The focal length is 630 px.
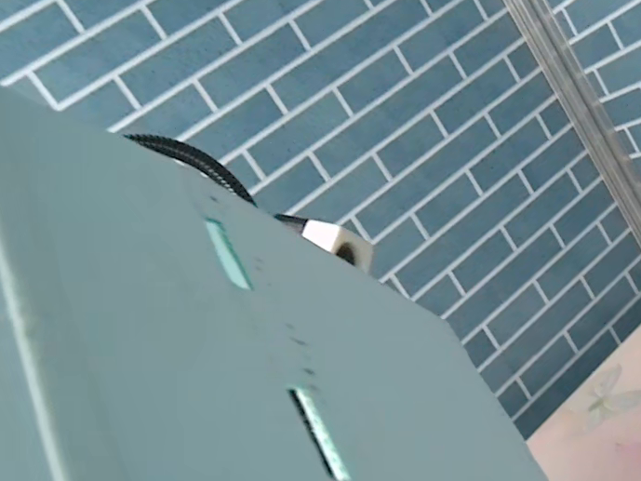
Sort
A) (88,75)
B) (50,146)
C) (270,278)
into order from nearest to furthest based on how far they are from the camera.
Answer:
(50,146)
(270,278)
(88,75)

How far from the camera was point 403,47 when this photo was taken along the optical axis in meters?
0.787

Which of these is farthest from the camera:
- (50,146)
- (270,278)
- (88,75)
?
(88,75)

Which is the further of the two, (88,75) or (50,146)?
(88,75)

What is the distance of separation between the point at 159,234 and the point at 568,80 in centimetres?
78.6

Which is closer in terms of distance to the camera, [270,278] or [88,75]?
[270,278]

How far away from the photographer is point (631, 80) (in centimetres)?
73.1

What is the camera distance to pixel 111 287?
0.379 feet

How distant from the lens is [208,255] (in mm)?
148

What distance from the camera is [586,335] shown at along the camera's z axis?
815 mm

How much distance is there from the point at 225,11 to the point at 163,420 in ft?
2.305

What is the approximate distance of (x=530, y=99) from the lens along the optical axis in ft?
2.672

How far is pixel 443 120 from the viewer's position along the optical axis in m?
0.792

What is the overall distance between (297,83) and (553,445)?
1.615 ft

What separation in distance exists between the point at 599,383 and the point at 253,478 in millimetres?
720

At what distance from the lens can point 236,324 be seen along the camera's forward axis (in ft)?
0.446

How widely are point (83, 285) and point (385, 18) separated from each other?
0.730 metres

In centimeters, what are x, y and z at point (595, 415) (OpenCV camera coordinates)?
(32.0, 19.1, 67.0)

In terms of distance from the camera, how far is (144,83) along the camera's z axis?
733 millimetres

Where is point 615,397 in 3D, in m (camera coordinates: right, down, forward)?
(0.343, 0.172, 0.668)

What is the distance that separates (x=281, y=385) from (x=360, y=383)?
3.4 cm

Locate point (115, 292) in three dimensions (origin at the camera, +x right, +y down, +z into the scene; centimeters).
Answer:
(-3.3, 0.9, 11.5)
